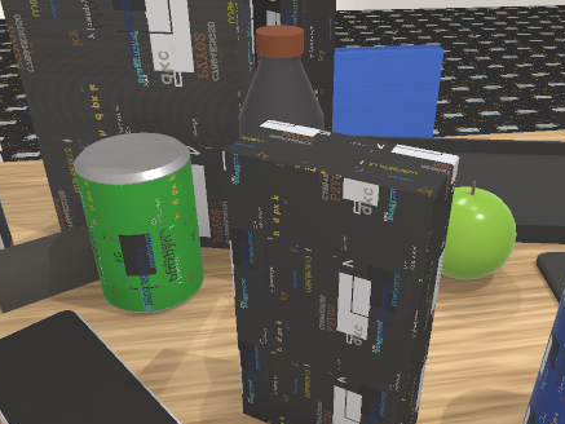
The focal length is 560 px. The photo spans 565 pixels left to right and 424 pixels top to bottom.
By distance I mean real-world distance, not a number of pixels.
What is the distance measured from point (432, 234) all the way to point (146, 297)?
237 mm

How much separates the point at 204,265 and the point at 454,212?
0.198 metres

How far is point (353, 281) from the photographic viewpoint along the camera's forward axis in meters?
0.240

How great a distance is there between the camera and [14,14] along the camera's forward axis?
0.402 m

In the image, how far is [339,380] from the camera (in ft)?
0.896

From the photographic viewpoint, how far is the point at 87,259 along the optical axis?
427 millimetres

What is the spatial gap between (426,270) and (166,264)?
0.691 ft

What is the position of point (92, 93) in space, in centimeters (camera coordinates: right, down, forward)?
(-13.8, -8.6, 42.2)

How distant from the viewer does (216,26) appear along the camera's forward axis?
38.2cm

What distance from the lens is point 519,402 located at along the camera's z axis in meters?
0.326

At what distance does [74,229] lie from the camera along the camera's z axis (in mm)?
446

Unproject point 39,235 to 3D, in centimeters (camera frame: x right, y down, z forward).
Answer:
(-20.9, 2.1, 49.7)

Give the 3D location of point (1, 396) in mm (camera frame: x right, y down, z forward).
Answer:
(-162, 107, 332)

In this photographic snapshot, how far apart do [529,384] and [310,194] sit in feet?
0.690

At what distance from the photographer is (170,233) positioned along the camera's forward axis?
376 millimetres

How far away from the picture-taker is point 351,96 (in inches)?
67.29
